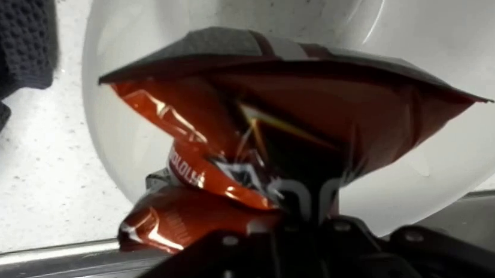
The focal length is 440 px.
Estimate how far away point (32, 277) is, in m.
0.33
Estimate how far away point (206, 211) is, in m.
0.15
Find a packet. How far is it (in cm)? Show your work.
Position in the image: (289, 116)
Edge pixels: (281, 39), (316, 222)
Apparent size = √((316 − 281)² + (222 − 39)²) = 186 px
True size ≈ 5.8 cm
Depth = focal length × true size / apparent size = 440 × 5.8 / 186 = 13.7 cm
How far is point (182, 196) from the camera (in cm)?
15.4
